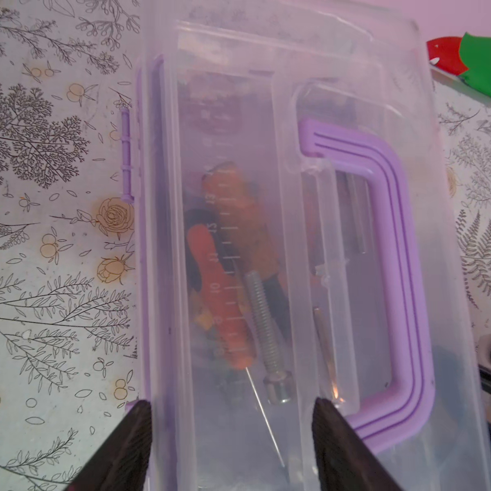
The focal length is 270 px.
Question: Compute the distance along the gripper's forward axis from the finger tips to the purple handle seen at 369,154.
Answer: 6.5 cm from the fingertips.

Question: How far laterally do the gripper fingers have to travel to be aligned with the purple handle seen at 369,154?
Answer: 6.1 cm right, more or less.

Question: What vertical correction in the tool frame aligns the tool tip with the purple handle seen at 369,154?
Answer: 7.2 cm up in the tool frame.

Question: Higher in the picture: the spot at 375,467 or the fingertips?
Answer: In the picture, the fingertips appear higher than the spot at 375,467.

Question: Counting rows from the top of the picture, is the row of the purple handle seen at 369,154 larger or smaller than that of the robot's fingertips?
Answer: The row number is smaller for the purple handle seen at 369,154.

